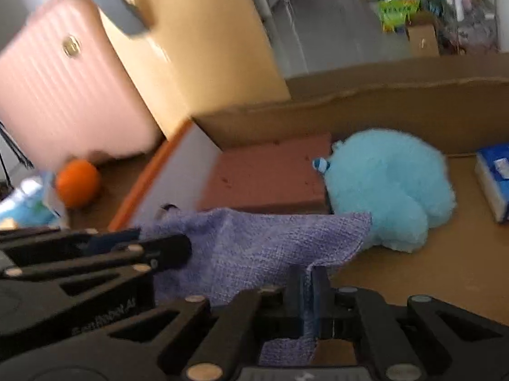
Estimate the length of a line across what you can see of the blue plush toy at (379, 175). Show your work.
True size ~ 8.9 cm
Opposite edges: (338, 142), (441, 225)
Size in pixels = sqrt((441 - 338)**2 + (225 - 142)**2) = 132 px
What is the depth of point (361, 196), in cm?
20.3
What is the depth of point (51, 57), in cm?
28.8
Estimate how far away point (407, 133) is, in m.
0.244
